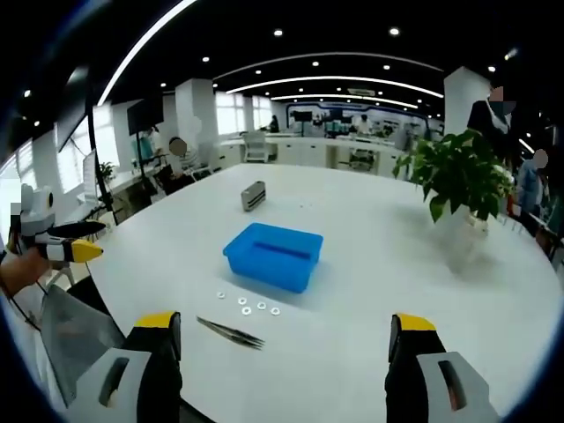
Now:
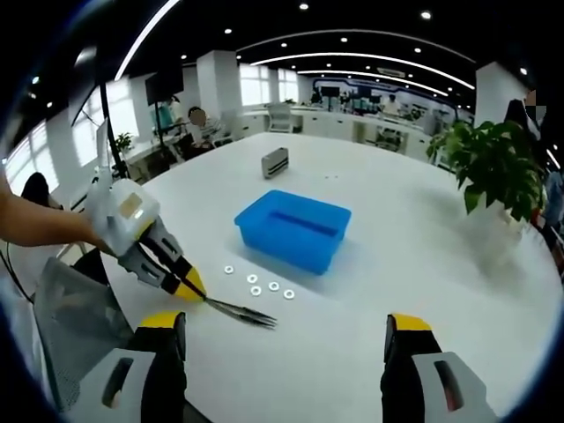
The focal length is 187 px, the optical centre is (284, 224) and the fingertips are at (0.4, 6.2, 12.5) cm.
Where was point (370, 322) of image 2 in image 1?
[350, 328]
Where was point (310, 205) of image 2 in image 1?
[287, 234]
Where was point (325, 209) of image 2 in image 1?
[300, 236]
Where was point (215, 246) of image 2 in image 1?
[206, 275]
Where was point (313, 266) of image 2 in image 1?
[293, 286]
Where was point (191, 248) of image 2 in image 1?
[184, 277]
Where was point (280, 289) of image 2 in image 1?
[267, 307]
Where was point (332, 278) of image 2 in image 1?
[312, 295]
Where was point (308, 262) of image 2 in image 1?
[289, 283]
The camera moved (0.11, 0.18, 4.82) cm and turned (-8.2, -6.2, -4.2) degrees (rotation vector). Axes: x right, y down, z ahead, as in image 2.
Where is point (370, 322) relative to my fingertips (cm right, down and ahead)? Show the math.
Match in image 1: (350, 328)
Lens distortion: too large to triangulate
Estimated depth ~ 20.4 cm
Right of the camera ~ 11.4 cm
Down from the camera ~ 12.9 cm
Offset = (right, down, depth) - fingertips = (11.4, 12.9, 20.4) - (0.4, 6.2, 12.5) = (11.0, 6.7, 7.9) cm
Is that point where the fingertips would close? no
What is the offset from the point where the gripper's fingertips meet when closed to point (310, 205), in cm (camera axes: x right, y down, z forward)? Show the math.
Match in image 1: (287, 234)
Lens distortion: small
Corrected for the turn = (287, 234) rotated by (8.2, 6.2, 4.2) degrees = (308, 208)
Disparity in y = 208 - 205 = 3 px, too small to triangulate
Estimated depth ~ 34.2 cm
Right of the camera = (x - centre x) * depth / focal length = (310 - 284) * 34.2 / 187 = 4.8 cm
Down from the camera = (y - centre y) * depth / focal length = (205 - 224) * 34.2 / 187 = -3.5 cm
Offset = (right, down, depth) - fingertips = (4.8, -3.5, 34.2) - (0.4, 6.2, 12.5) = (4.4, -9.7, 21.7) cm
Is that point where the fingertips would close? no
